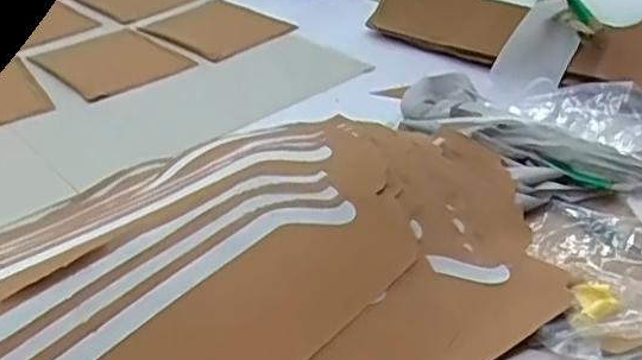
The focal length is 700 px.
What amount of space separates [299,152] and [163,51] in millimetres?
445

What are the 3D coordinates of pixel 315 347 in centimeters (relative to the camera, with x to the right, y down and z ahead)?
(-0.3, 10.5, 44.0)

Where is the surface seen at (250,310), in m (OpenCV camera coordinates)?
(-0.045, 0.083, 0.447)

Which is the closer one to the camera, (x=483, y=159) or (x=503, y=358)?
(x=503, y=358)

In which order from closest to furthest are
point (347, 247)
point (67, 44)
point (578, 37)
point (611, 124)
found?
point (347, 247), point (611, 124), point (578, 37), point (67, 44)

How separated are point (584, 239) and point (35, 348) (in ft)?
1.267

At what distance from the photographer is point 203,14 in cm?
109.9

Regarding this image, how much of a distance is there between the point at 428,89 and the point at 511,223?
25.2 cm

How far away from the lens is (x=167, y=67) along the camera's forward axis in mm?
897

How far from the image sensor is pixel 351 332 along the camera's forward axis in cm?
45.2

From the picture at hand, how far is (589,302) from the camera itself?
18.45 inches

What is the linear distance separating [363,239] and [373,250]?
0.011 metres

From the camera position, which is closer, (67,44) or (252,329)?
(252,329)

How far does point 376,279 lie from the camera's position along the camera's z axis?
1.581ft

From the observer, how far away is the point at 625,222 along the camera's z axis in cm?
53.8

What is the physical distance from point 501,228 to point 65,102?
538 mm

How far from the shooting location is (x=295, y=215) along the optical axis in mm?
501

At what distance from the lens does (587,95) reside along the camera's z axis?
67.4 cm

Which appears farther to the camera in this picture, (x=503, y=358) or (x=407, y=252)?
(x=407, y=252)

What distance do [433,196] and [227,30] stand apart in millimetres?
609

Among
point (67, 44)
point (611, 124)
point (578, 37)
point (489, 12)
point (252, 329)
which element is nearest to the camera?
point (252, 329)

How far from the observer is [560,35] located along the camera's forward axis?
0.756 m

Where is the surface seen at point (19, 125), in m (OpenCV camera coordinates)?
(-0.329, -0.060, 0.780)
